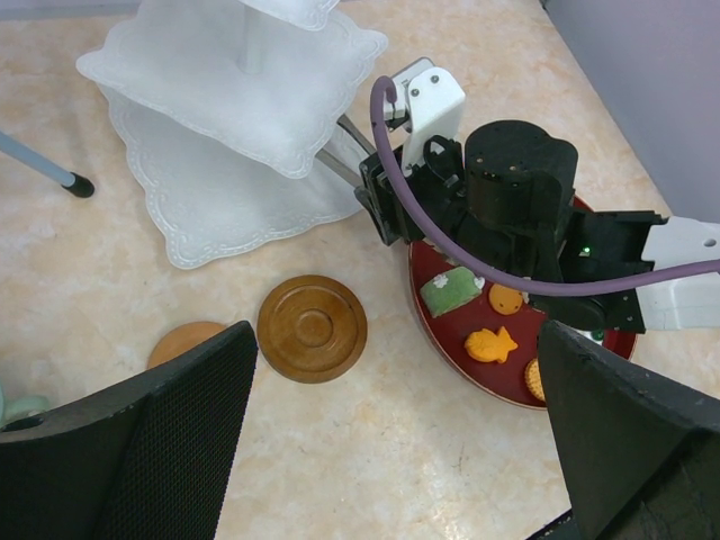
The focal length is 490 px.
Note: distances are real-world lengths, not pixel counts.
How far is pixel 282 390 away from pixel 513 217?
0.278 metres

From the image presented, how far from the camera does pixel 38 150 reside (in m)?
0.502

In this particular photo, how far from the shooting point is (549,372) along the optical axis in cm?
13.3

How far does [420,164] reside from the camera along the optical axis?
14.95 inches

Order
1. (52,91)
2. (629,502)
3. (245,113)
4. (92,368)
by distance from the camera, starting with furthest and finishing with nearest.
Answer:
(52,91) > (92,368) > (245,113) > (629,502)

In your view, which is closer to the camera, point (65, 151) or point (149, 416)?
point (149, 416)

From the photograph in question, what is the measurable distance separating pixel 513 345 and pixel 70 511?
510mm

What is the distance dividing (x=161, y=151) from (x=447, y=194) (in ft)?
1.034

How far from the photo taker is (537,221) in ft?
1.000

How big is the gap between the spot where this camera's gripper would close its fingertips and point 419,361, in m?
0.375

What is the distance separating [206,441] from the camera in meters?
0.113

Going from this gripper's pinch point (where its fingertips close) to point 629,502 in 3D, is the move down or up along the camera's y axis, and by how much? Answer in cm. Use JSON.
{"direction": "down", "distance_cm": 2.4}

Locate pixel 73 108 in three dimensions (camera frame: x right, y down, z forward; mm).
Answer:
(-298, -169, 527)

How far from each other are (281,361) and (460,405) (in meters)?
0.191

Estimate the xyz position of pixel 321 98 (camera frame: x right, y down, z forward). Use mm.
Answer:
(-33, -151, 431)

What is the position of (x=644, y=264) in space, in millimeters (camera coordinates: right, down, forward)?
(179, -3, 292)

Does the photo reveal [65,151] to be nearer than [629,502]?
No

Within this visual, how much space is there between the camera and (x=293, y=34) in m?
0.457

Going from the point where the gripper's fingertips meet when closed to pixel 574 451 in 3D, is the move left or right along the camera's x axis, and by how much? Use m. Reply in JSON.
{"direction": "right", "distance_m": 0.041}

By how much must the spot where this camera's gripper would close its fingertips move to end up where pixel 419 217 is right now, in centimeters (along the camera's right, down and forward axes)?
(3.0, -5.6, 19.0)

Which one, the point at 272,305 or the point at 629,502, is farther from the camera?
the point at 272,305

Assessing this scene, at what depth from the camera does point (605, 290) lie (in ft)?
0.936

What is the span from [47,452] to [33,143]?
542 mm

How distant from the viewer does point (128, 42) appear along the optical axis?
16.09 inches

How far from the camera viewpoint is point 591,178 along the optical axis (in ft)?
2.222

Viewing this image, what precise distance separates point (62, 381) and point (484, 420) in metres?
0.396

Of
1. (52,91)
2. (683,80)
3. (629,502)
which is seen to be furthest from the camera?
(683,80)
